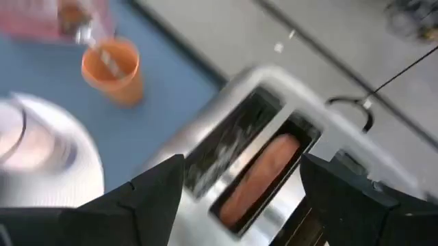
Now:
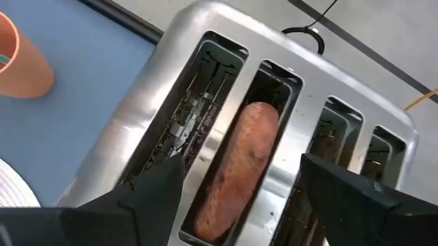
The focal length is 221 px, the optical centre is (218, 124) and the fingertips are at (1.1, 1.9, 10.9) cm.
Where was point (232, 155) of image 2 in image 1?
[258, 164]
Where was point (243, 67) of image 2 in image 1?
[277, 114]
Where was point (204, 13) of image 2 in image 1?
[260, 73]
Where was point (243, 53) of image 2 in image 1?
[280, 105]
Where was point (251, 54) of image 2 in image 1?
[286, 107]
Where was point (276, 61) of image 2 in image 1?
[303, 115]
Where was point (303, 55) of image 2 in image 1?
[329, 115]
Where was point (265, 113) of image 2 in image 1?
[287, 145]
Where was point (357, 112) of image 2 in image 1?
[363, 166]
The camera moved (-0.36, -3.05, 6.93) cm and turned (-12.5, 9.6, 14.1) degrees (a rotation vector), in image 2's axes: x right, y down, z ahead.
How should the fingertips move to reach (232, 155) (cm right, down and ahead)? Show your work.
In image 1: (258, 164)
Lens distortion: small
Without the rotation = (258, 164) rotated by (12.5, -9.6, -14.1) degrees = (223, 109)
Shift in y = 109 - 155 = -46 px
Pixels from centre = 109 - 124 = -15 px
Depth = (focal length * move down - pixels from centre * move ahead) / shift = (221 * (-3.05) - (-15) * 6.93) / (-46) = (-674.05 - (-103.95)) / (-46) = -570.1 / (-46) = 12.4 cm
Right of the camera = (x - centre x) * depth / focal length = (232 - 218) * 12.4 / 221 = 0.8 cm
Down from the camera = (y - centre y) * depth / focal length = (155 - 124) * 12.4 / 221 = 1.7 cm
From the fingertips = (right, down, depth) - fingertips = (0.8, 1.7, 12.4) - (1.1, 1.9, 10.9) = (-0.3, -0.2, 1.5) cm
Between the fingers? maybe
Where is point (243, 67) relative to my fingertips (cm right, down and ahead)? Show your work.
In image 1: (277, 114)
Lens distortion: small, but there's too little parallax to triangulate reliably
Depth: about 16.3 cm
Right of the camera = (x - centre x) * depth / focal length = (243 - 218) * 16.3 / 221 = 1.8 cm
Down from the camera = (y - centre y) * depth / focal length = (67 - 124) * 16.3 / 221 = -4.2 cm
From the fingertips = (right, down, depth) - fingertips = (1.8, -4.2, 16.3) - (1.1, 1.9, 10.9) = (0.7, -6.1, 5.4) cm
Between the fingers? no
